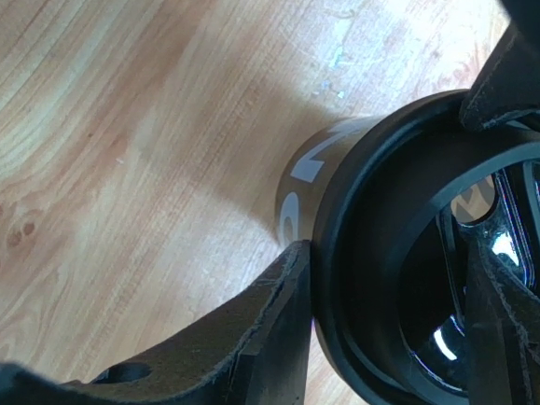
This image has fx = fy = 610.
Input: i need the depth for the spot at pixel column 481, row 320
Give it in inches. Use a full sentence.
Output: The camera is separated from the spot at pixel column 481, row 320 by 4.0 in.
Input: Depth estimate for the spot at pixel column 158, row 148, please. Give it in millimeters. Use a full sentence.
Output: From the viewpoint of this photo, the spot at pixel column 158, row 148 is 220 mm away.
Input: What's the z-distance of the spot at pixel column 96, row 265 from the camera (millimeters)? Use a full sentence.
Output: The spot at pixel column 96, row 265 appears at a camera distance of 223 mm.
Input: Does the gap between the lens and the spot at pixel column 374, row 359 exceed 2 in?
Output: Yes
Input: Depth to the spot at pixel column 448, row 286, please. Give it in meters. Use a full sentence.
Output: The camera sees the spot at pixel column 448, row 286 at a depth of 0.135 m.
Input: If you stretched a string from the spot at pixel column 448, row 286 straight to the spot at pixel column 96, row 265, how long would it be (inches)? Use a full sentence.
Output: The distance of the spot at pixel column 448, row 286 from the spot at pixel column 96, row 265 is about 5.2 in.
